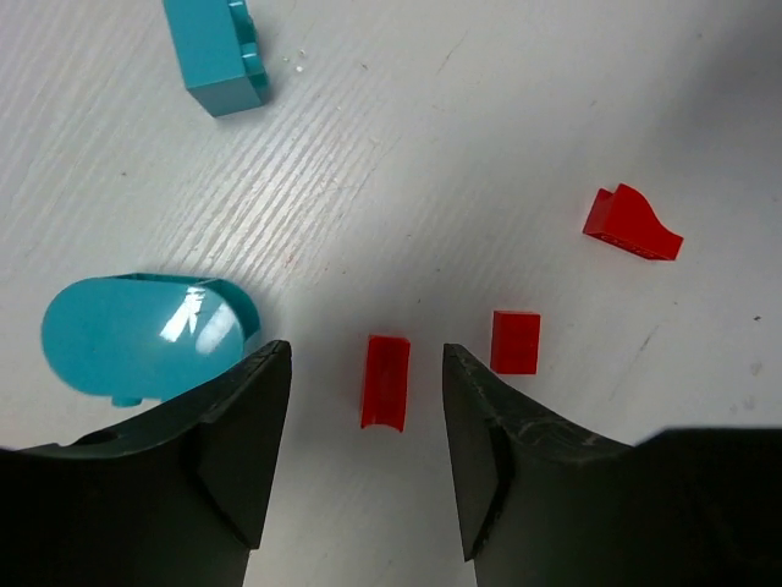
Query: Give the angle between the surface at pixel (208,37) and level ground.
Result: 1°.
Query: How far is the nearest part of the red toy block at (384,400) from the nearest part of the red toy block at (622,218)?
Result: 0.08 metres.
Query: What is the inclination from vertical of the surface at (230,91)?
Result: 1°.
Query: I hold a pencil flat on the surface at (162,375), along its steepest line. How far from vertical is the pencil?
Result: 89°.
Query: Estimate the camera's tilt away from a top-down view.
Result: 8°.
